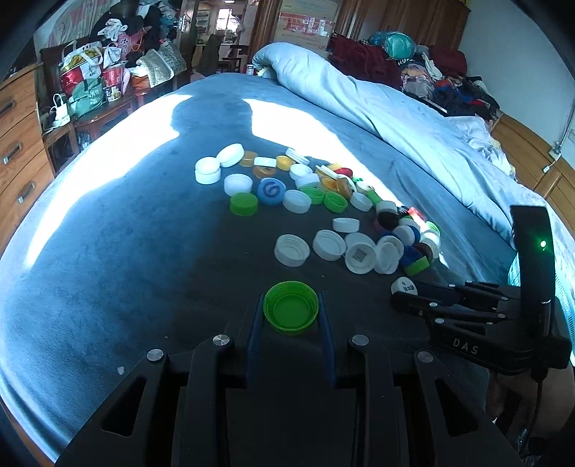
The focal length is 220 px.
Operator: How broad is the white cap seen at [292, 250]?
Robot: Close to 2.9 cm.
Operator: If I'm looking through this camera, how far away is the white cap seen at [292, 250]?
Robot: 19.0 cm from the camera.
